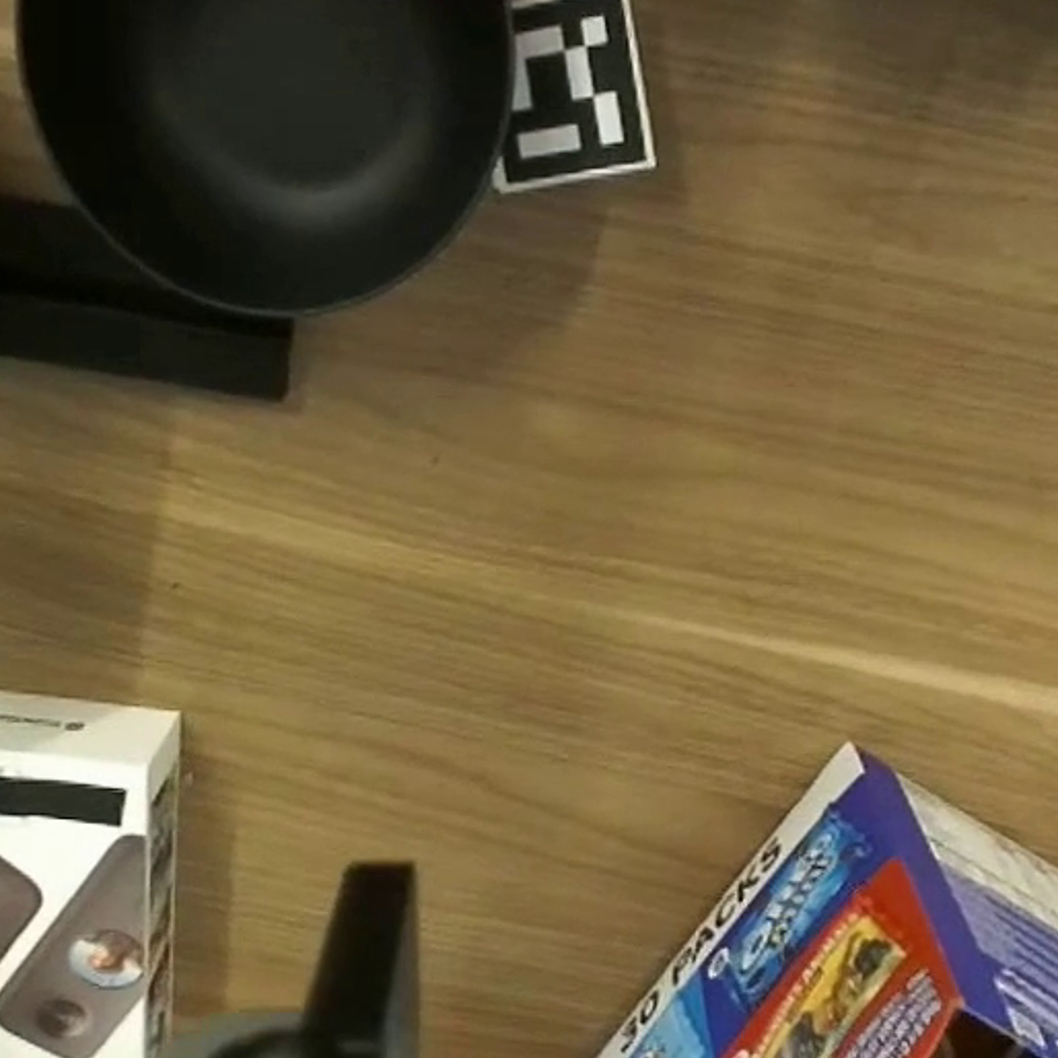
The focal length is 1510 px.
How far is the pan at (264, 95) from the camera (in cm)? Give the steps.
True span ~ 16.5 cm
Opposite edges: (42, 137), (501, 137)
Apparent span = 501 - 42 = 459 px
Depth = focal length * true span / apparent span = 1510 * 16.5 / 459 = 54.3 cm
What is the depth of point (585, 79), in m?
0.558
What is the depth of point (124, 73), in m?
0.568
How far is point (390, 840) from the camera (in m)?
0.723
